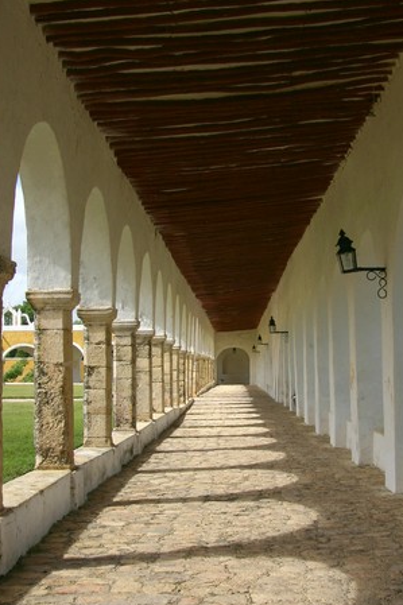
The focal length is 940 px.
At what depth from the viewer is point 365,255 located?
10.4 metres

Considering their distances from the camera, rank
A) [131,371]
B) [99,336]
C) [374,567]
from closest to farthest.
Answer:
[374,567]
[99,336]
[131,371]

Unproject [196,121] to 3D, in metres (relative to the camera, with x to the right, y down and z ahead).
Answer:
(-0.05, -1.72, 9.01)

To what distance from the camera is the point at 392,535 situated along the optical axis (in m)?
6.55

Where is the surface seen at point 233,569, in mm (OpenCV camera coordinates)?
(194, 1601, 5621)

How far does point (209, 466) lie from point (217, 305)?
2153 cm

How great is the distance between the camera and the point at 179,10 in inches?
245

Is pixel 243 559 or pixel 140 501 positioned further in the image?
pixel 140 501

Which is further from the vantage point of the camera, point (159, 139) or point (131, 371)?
point (131, 371)

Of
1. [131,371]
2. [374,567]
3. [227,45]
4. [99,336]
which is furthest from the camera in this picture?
[131,371]

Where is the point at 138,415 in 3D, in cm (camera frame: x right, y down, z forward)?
(-98, 176, 1471)

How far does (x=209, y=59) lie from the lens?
7.11m

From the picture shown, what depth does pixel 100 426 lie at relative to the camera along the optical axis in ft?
34.3

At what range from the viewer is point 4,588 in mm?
5444

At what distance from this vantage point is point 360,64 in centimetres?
773

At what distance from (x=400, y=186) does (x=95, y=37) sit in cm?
287

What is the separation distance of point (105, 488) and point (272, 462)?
8.62 feet

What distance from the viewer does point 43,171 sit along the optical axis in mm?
8107

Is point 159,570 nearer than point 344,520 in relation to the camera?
Yes

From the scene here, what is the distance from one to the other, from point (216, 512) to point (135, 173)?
16.5 feet

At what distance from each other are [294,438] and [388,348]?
20.5 feet

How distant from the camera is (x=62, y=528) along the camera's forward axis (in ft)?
23.8

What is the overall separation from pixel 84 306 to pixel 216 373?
4499 centimetres
